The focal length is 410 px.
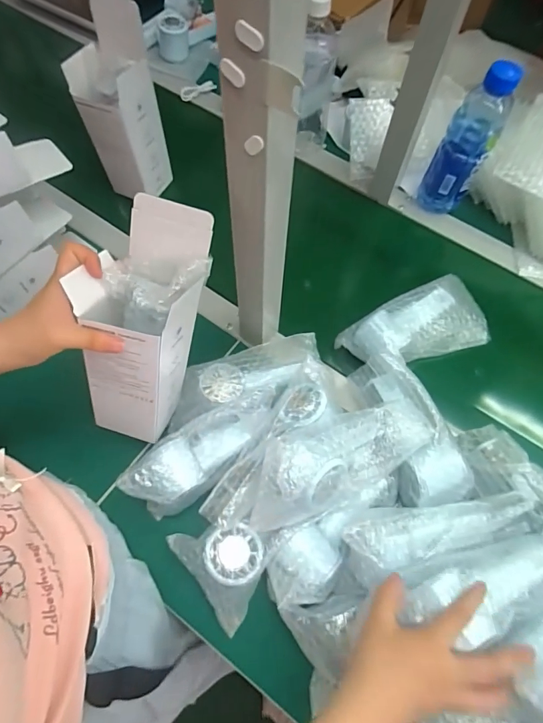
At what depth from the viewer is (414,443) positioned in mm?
444

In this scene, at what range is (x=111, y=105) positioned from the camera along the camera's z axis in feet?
1.738

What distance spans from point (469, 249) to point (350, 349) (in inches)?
11.98

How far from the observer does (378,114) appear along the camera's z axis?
67.2cm

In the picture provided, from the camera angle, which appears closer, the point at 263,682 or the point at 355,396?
the point at 263,682

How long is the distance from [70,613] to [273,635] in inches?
9.59

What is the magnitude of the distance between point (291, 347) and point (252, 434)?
12.2 centimetres

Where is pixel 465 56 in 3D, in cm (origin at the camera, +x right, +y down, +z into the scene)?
(64.2, -100.9, 136.3)

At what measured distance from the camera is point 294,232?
0.807 meters

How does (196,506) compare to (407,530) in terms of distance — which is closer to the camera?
(407,530)

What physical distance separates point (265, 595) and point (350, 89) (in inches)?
32.40

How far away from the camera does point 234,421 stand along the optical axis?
47.7cm

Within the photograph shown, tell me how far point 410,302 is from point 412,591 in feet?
1.149

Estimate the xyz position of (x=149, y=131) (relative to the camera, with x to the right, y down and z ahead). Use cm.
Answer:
(-18.0, -33.8, 60.7)

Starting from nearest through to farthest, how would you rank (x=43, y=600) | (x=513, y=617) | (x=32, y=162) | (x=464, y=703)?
1. (x=43, y=600)
2. (x=464, y=703)
3. (x=513, y=617)
4. (x=32, y=162)

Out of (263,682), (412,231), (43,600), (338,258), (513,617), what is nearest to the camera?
(43,600)

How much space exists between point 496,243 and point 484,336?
0.612 feet

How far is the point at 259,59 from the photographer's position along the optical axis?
0.233 meters

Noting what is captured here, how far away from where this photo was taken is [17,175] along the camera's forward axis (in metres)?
0.477

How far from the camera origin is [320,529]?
43.5 cm

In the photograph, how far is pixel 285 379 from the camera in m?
0.493

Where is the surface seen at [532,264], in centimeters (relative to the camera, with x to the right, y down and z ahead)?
(40.5, -15.0, 64.0)

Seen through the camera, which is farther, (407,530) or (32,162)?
(32,162)
